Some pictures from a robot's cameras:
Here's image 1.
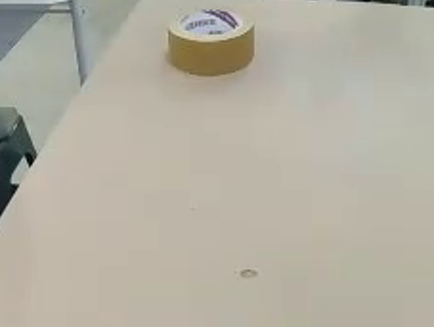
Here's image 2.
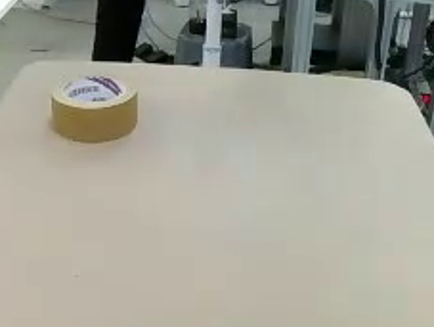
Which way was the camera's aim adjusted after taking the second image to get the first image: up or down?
Down.
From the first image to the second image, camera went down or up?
Up.
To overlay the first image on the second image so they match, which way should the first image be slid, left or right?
Left.
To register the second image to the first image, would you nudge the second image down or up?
Up.
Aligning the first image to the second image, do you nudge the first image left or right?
Left.
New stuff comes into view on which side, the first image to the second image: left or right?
Right.
